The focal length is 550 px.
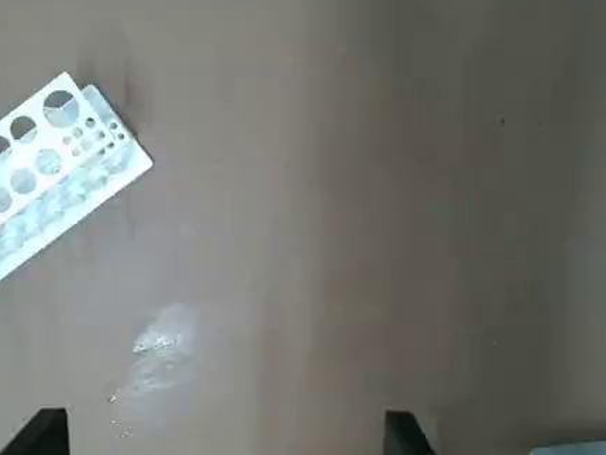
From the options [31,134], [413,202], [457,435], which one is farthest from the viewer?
[457,435]

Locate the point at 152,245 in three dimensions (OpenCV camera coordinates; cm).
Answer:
(-16.0, 2.0, 57.0)

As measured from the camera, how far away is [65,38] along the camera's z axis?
1.739ft

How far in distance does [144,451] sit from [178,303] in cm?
18.1

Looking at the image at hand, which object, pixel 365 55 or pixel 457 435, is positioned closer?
pixel 365 55

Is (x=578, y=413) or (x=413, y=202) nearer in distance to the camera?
(x=413, y=202)

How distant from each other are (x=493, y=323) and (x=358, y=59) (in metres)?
0.321

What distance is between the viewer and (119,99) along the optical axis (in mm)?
544

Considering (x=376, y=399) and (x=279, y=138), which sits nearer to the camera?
(x=279, y=138)

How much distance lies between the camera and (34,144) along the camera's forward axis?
17.76 inches

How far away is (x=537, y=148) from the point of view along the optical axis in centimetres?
59.3

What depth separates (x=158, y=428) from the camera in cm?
60.2

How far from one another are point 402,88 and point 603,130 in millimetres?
218

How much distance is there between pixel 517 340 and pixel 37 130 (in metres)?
0.538

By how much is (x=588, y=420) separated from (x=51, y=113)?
0.659 m

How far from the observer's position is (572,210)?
60.7 cm

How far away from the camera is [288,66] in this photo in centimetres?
55.6

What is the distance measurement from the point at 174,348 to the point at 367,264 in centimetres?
23.0

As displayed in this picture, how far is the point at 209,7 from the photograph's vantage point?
1.772ft

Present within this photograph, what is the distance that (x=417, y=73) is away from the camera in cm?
56.9

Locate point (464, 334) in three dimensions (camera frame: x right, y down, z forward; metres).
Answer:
(0.178, 0.119, 0.618)

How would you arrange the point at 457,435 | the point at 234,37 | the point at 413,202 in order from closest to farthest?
the point at 234,37 < the point at 413,202 < the point at 457,435

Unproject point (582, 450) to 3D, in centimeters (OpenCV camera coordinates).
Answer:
(31.6, 25.3, 63.5)
